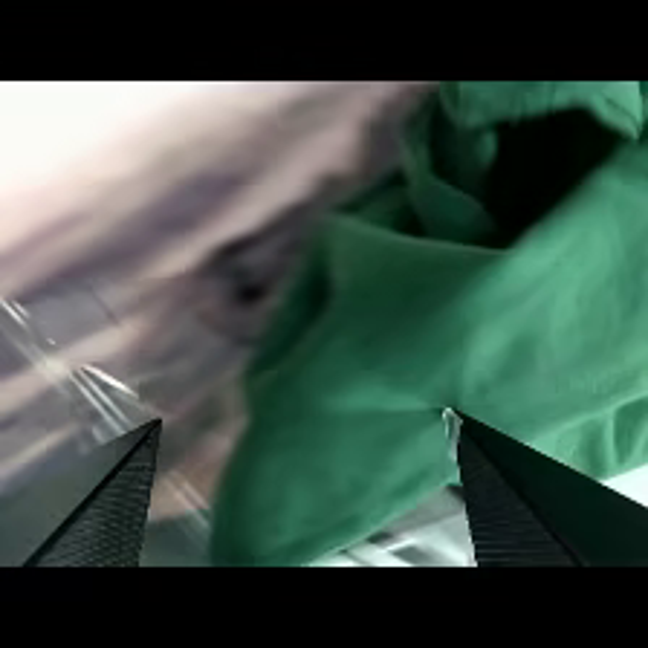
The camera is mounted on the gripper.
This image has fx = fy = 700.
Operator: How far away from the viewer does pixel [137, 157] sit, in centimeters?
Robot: The distance between the lens and pixel [137, 157] is 19.4 cm.
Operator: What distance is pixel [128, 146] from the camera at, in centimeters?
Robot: Seen from the camera, pixel [128, 146] lies at a depth of 19.1 cm.
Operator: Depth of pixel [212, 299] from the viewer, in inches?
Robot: The range from the camera to pixel [212, 299] is 9.1 in.
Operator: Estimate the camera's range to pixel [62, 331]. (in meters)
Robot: The range from the camera to pixel [62, 331] is 0.202 m.
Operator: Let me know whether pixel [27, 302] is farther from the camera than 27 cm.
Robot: Nope.
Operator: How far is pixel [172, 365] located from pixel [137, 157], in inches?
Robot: A string stretched from pixel [172, 365] to pixel [137, 157] would measure 2.8 in.
